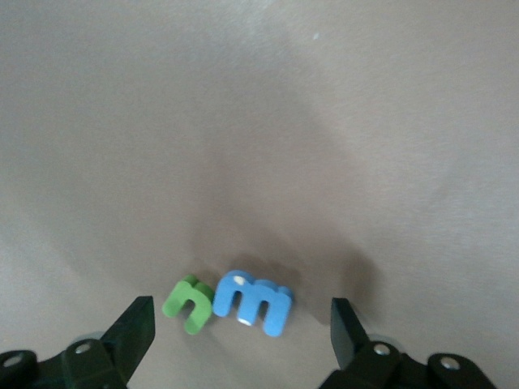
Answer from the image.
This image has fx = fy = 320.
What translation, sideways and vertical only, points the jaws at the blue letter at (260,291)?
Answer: 0.4 inches to the right and 0.8 inches up
